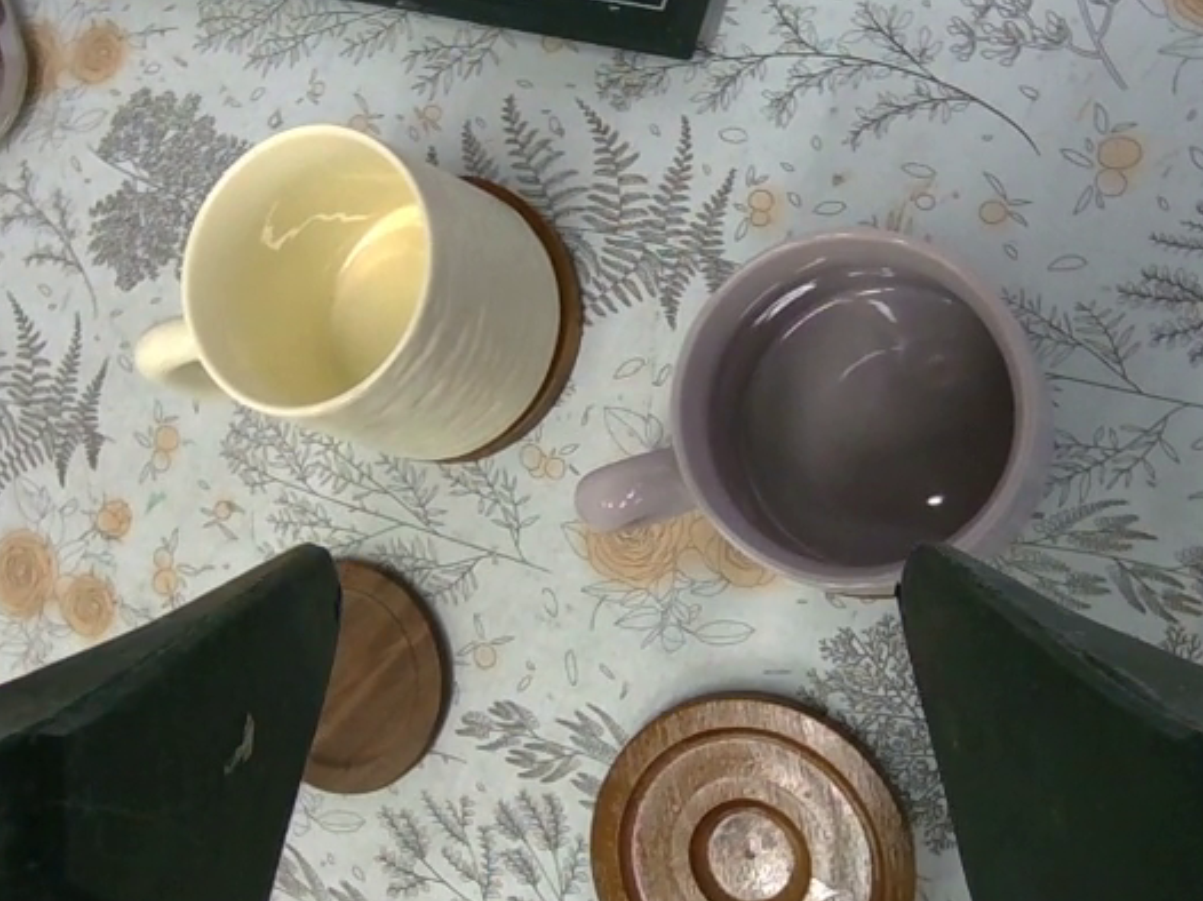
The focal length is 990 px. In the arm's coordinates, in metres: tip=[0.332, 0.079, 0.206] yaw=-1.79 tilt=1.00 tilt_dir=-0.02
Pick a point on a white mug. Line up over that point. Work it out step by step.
White mug: pixel (369, 323)
Where the gripper would land: (754, 546)
Gap right in the image ≈ -0.158 m
Gap up in the image ≈ 0.083 m
Image right, in the arm's axes = (cos(yaw), sin(yaw)) = (cos(-1.79), sin(-1.79)) = (-0.217, -0.976)
Image up, in the arm's axes = (-sin(yaw), cos(yaw)) = (0.976, -0.217)
Move = gap right * image right + gap up * image up = -0.158 * (-0.217, -0.976) + 0.083 * (0.976, -0.217) = (0.115, 0.136) m
Goal = tip + move = (0.332, 0.079) + (0.115, 0.136) = (0.447, 0.215) m
Distance to move = sqrt(0.115^2 + 0.136^2) = 0.178 m
Lined up before moving (within 0.02 m)? 0.178 >= 0.02, so no
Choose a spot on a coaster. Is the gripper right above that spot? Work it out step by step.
Coaster: pixel (753, 863)
Where the gripper would land: (754, 546)
Gap right in the image ≈ -0.018 m
Gap up in the image ≈ -0.107 m
Image right, in the arm's axes = (cos(yaw), sin(yaw)) = (cos(-1.79), sin(-1.79)) = (-0.217, -0.976)
Image up, in the arm's axes = (-sin(yaw), cos(yaw)) = (0.976, -0.217)
Move = gap right * image right + gap up * image up = -0.018 * (-0.217, -0.976) + (-0.107) * (0.976, -0.217) = (-0.101, 0.041) m
Goal = tip + move = (0.332, 0.079) + (-0.101, 0.041) = (0.231, 0.120) m
Distance to move = sqrt((-0.101)^2 + 0.041^2) = 0.109 m
Lined up (within 0.02 m)? 0.109 >= 0.02, so no
